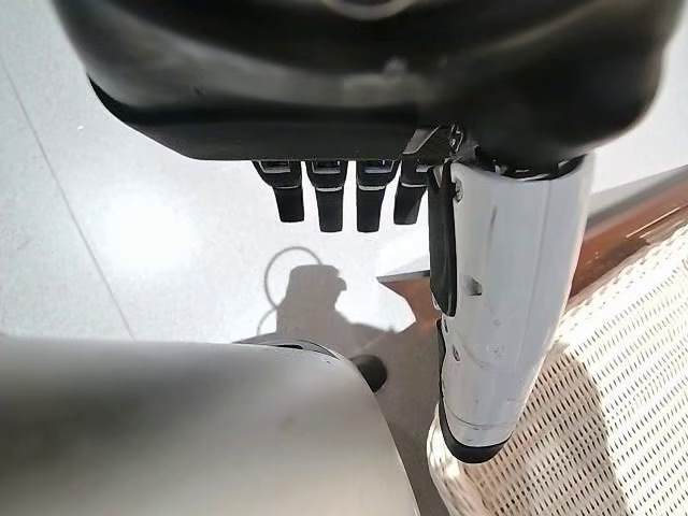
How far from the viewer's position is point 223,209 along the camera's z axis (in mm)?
595

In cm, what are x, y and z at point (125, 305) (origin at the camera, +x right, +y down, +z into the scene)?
(-35.3, 8.3, 54.0)

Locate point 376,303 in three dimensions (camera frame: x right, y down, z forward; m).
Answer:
(0.040, 0.090, 0.605)

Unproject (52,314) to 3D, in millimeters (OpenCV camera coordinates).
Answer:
(-454, 94, 524)

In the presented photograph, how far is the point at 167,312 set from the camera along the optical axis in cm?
54.8

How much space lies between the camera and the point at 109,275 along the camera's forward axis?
0.545 m

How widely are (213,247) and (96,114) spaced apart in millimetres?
306

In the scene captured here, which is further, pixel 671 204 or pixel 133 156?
pixel 133 156

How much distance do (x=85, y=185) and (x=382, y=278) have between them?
1.678 ft

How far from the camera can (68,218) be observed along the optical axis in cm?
55.2

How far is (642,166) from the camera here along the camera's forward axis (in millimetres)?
653

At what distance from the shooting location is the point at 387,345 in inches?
23.34

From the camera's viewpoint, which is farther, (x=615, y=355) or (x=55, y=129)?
(x=55, y=129)

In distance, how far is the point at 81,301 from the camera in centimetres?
53.3

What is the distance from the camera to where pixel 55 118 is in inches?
22.80

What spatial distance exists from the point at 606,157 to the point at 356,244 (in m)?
0.490

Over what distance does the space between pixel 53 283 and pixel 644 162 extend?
1036 mm

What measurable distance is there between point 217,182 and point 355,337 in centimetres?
35.5

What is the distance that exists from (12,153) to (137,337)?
363 mm

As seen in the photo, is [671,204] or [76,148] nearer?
[671,204]

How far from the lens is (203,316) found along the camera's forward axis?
1.822ft
